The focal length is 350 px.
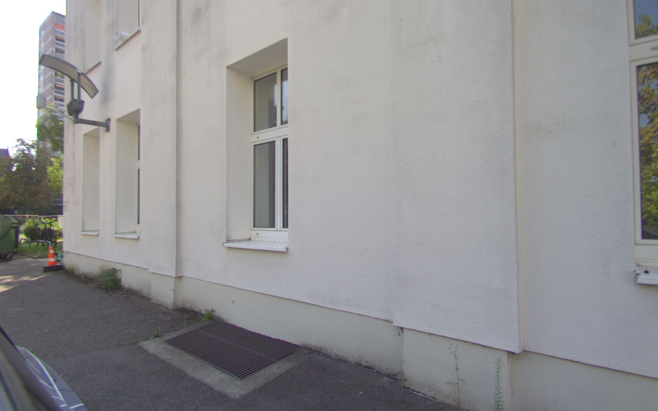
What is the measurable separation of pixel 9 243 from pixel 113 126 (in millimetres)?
7493

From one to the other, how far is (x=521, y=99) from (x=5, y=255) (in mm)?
14295

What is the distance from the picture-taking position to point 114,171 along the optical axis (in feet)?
22.4

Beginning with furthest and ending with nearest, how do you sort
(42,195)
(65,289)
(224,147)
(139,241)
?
(42,195)
(65,289)
(139,241)
(224,147)

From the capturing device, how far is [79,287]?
748 centimetres

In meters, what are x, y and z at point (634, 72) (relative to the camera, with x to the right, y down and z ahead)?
(1.71, -0.73, 1.97)

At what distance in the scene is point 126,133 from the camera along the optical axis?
23.0ft

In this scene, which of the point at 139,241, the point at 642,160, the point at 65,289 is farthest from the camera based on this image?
the point at 65,289

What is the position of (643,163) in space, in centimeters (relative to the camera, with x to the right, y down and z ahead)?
(173, -22, 193)

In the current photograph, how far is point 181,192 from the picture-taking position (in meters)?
5.11

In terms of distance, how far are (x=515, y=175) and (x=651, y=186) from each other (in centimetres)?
66

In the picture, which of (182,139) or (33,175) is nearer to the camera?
(182,139)

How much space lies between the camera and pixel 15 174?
50.0 meters

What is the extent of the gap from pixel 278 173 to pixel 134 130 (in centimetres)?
451

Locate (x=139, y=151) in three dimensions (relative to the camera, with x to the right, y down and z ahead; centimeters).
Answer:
(-331, -92, 601)

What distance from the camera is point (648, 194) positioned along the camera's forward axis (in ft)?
6.33

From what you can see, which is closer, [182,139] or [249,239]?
[249,239]

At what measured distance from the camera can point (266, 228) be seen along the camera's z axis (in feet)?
16.3

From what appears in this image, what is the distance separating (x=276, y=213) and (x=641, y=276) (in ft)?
11.2

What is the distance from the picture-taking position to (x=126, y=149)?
6.96 m

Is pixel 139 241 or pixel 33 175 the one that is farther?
pixel 33 175

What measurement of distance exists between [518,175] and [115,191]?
7067 mm

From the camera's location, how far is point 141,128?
7079 mm
